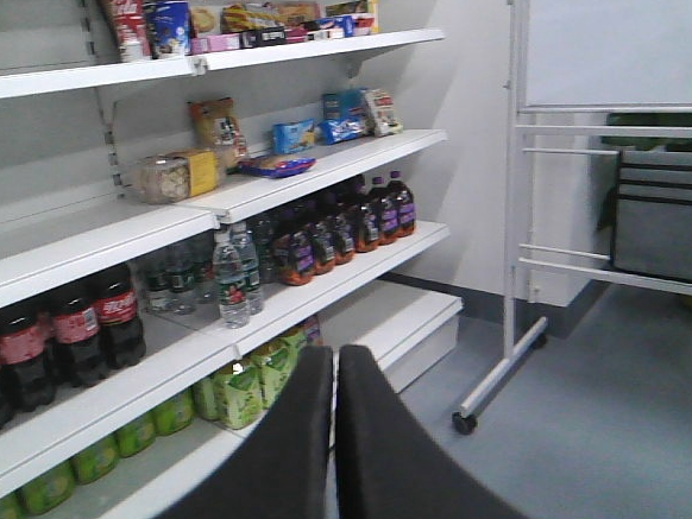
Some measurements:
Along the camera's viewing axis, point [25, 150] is 119.0 cm out.
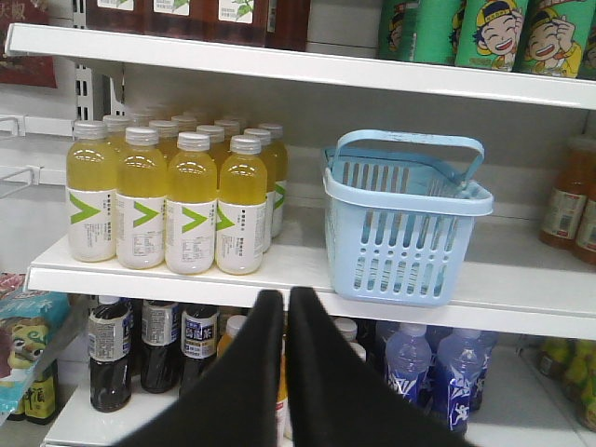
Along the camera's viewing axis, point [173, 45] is 50.9 cm out.
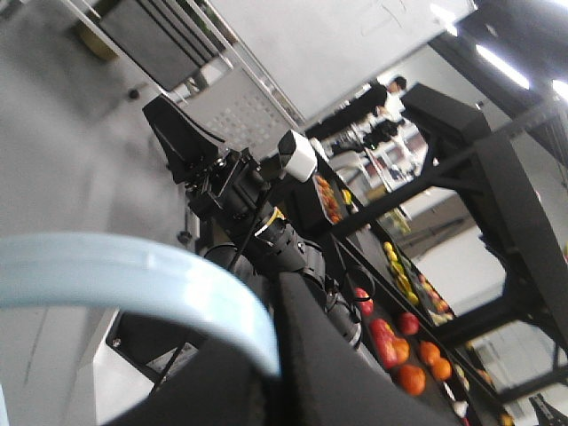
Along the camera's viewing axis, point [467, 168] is 141.8 cm out.
